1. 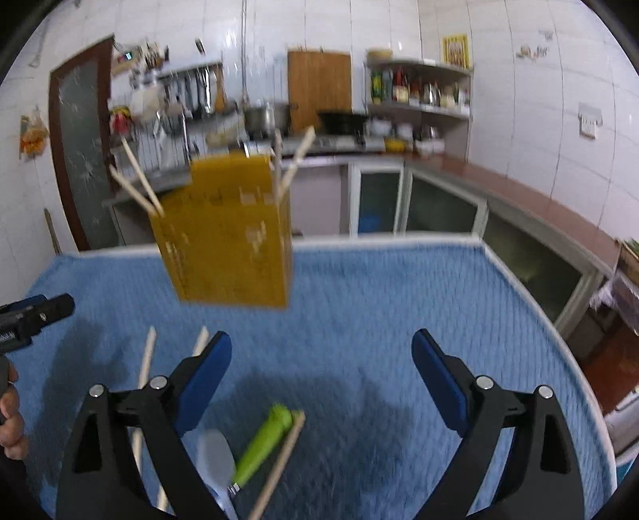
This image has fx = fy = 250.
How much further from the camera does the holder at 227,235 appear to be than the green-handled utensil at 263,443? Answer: ~82mm.
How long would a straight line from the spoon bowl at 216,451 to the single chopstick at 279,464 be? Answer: ~52mm.
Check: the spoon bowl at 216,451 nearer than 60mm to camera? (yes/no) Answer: No.
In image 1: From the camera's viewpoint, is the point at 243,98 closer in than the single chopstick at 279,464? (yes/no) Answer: No.
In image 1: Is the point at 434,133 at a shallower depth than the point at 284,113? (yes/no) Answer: No.
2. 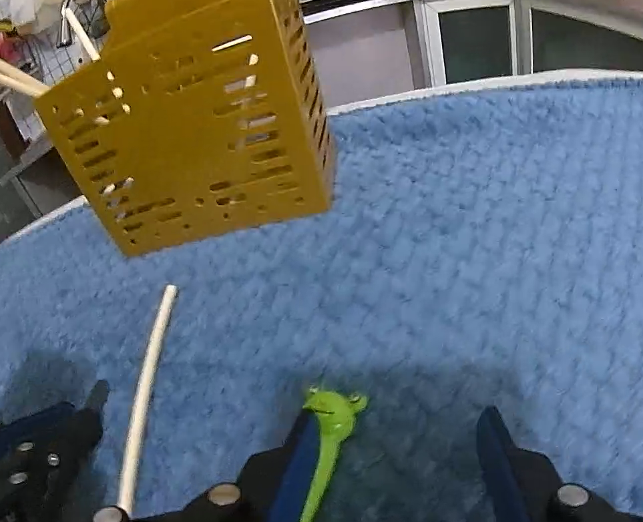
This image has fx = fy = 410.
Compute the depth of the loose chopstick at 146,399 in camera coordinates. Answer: ~166mm.
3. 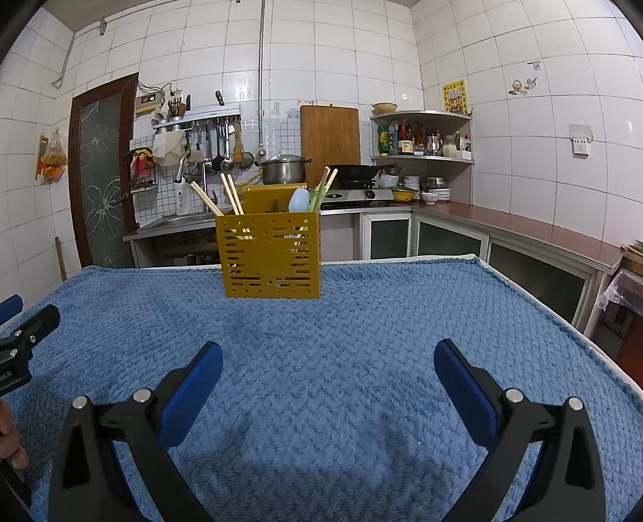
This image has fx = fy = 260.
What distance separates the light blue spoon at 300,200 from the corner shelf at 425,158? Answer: ~1422mm.
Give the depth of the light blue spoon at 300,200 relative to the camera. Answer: ~395mm.
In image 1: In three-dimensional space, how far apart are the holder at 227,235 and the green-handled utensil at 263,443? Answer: ~191mm.
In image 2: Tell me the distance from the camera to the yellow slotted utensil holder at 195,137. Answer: ~205mm.
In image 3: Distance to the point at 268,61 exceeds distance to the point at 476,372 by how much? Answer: ~1301mm.
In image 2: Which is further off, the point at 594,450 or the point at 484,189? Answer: The point at 484,189.
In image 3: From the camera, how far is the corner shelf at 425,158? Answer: ~1488mm.
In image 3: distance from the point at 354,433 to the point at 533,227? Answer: ~1182mm.
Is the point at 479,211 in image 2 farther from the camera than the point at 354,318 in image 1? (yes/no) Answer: No.
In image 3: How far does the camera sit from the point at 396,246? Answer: ~1418mm.
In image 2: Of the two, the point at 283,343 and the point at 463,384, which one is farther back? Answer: The point at 283,343.
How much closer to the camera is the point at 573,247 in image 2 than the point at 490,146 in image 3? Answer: 1115mm.
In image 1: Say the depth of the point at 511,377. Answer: ~184mm.
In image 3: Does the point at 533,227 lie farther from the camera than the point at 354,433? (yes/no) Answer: Yes.
